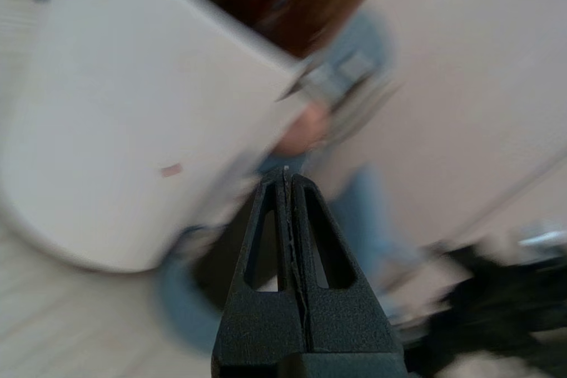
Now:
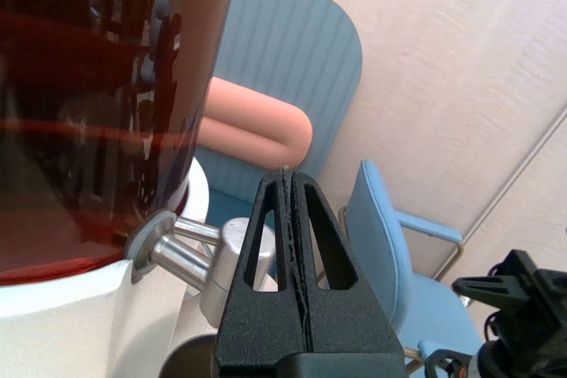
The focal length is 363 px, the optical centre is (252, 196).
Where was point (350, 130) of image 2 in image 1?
[359, 139]
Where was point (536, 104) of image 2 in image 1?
[517, 169]
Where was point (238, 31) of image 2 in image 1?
hidden
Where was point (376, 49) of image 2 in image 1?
[406, 75]
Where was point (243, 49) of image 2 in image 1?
hidden
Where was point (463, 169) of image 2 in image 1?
[441, 205]
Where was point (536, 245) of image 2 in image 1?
hidden
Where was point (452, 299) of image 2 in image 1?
hidden
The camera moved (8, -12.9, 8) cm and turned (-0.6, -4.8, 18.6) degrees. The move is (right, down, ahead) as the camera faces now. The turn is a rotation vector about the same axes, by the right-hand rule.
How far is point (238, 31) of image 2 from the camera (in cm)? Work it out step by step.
In image 1: hidden, so can't triangulate
Depth ≈ 100.5 cm
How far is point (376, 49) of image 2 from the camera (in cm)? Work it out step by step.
In image 1: (406, 75)
Lens distortion: small
Without the rotation = (406, 75) rotated by (0.6, 4.8, -18.6) degrees = (393, 17)
Shift in y = 17 − 49 = -32 px
Pixels from centre = 17 − 196 = -179 px
Depth = (focal length × move down − pixels from centre × move ahead) ÷ shift = (363 × (-12.9) − (-179) × 8) ÷ (-32) = (-4682.7 − (-1432)) ÷ (-32) = -3250.7 ÷ (-32) = 101.6 cm
